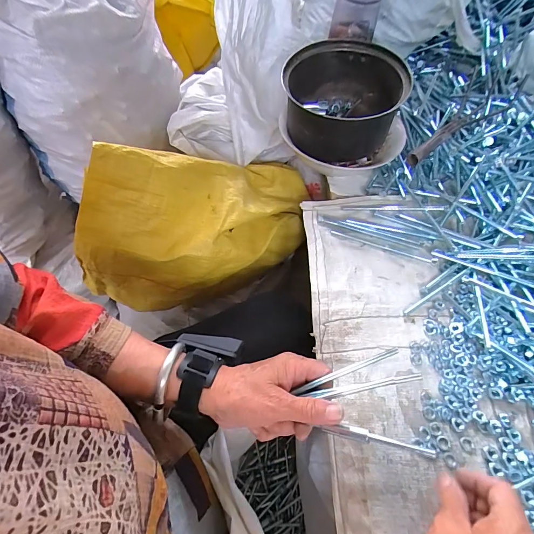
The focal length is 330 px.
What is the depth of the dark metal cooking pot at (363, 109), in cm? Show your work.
Endpoints: (281, 85), (412, 85)
Physical size: about 19.8 cm
Size in pixels = 412 - 281 = 131 px
Distance = focal length * physical size / size in pixels = 330 * 19.8 / 131 = 49.9 cm
